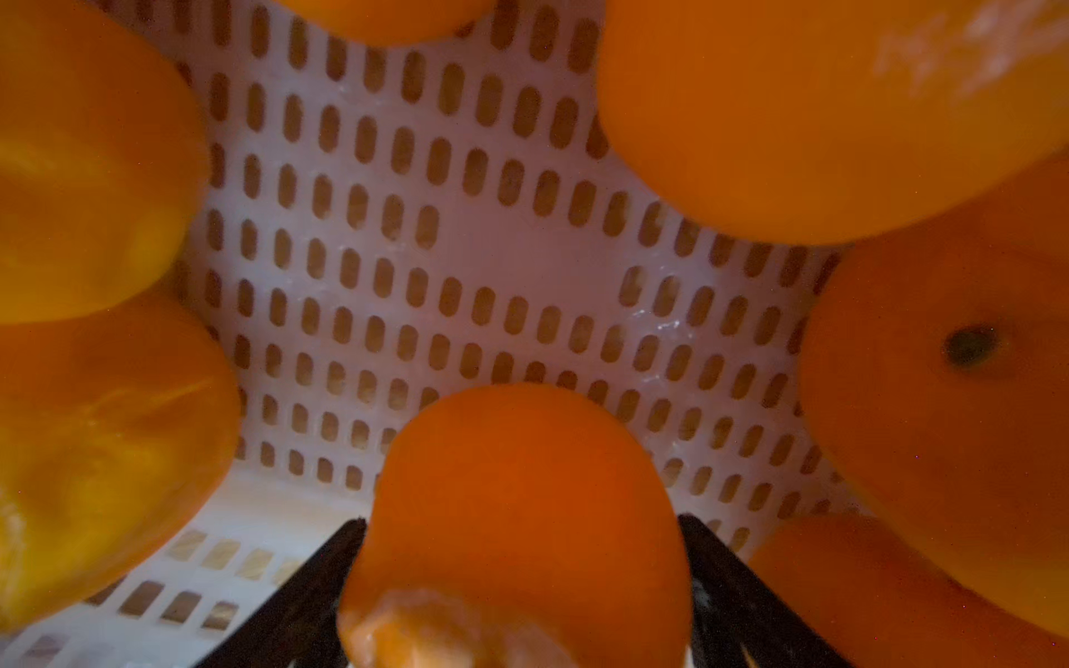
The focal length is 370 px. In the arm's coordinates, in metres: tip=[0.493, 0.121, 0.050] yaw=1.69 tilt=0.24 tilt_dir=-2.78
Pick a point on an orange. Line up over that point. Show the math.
Orange: at (117, 383)
Spot straight below the gripper: (530, 478)
Error right in the image ≈ -0.088 m
Error up in the image ≈ 0.041 m
Image right, in the arm's axes = (cos(yaw), sin(yaw)) = (cos(1.69), sin(1.69)) = (-0.119, 0.993)
Image up, in the arm's axes = (-sin(yaw), cos(yaw)) = (-0.993, -0.119)
Move = error right × image right + error up × image up = -0.088 × (-0.119, 0.993) + 0.041 × (-0.993, -0.119) = (-0.030, -0.092) m
Goal = tip + move = (0.493, 0.121) + (-0.030, -0.092) = (0.463, 0.029) m
Length of the move = √((-0.030)² + (-0.092)²) = 0.097 m
Lined up before moving (within 0.02 m)? 0.097 ≥ 0.02, so no
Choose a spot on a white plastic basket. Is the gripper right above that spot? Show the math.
White plastic basket: at (432, 244)
Spot straight below the gripper: (530, 478)
Error right in the image ≈ -0.027 m
Error up in the image ≈ 0.068 m
Image right, in the arm's axes = (cos(yaw), sin(yaw)) = (cos(1.69), sin(1.69)) = (-0.119, 0.993)
Image up, in the arm's axes = (-sin(yaw), cos(yaw)) = (-0.993, -0.119)
Move = error right × image right + error up × image up = -0.027 × (-0.119, 0.993) + 0.068 × (-0.993, -0.119) = (-0.064, -0.035) m
Goal = tip + move = (0.493, 0.121) + (-0.064, -0.035) = (0.429, 0.086) m
Length of the move = √((-0.064)² + (-0.035)²) = 0.073 m
Lined up (within 0.02 m)? 0.073 ≥ 0.02, so no
